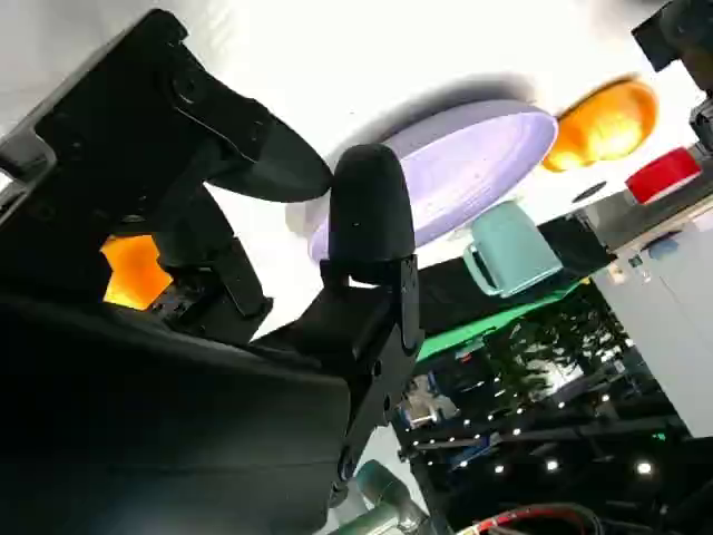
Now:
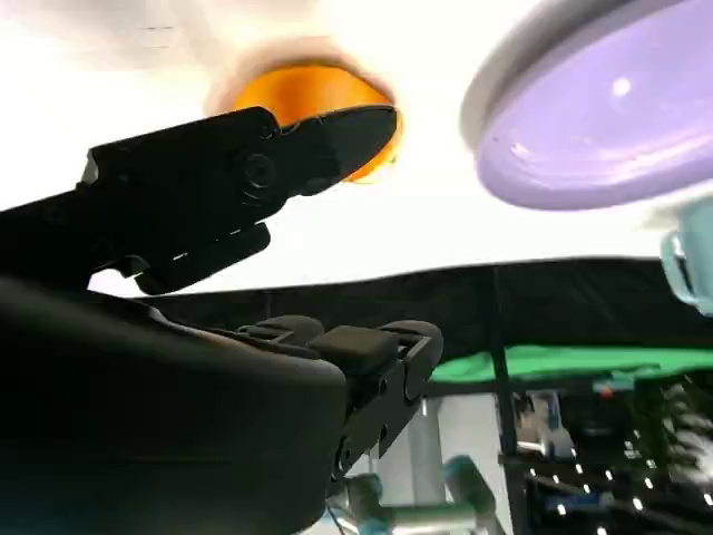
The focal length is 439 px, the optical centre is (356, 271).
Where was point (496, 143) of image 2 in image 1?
[322, 234]
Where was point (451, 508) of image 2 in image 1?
[373, 513]
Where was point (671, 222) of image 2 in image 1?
[467, 233]
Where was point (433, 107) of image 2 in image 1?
[264, 222]
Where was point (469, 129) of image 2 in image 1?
[297, 227]
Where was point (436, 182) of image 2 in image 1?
[280, 264]
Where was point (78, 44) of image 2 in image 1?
out of view
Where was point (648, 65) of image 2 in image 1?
[414, 160]
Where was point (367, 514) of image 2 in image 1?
out of view
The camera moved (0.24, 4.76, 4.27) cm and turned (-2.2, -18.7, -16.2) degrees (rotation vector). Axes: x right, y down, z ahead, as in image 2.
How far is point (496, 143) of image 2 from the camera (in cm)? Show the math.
In image 1: (322, 234)
Lens distortion: small
Without the rotation = (322, 234) rotated by (2.2, 18.7, 16.2) degrees = (481, 228)
Parallax in y = 228 - 143 = 85 px
Pixels from centre = 228 - 271 = -43 px
Depth = (focal length * move down - pixels from centre * move ahead) / parallax = (439 * 4.76 - (-43) * 4.27) / 85 = (2089.64 - (-183.61)) / 85 = 2273.25 / 85 = 26.7 cm
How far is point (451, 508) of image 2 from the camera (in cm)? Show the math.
In image 1: (373, 513)
Lens distortion: small
Without the rotation = (373, 513) rotated by (2.2, 18.7, 16.2) degrees = (450, 516)
Parallax in y = 516 - 508 = 8 px, too small to triangulate
Estimated depth ~ 123.4 cm
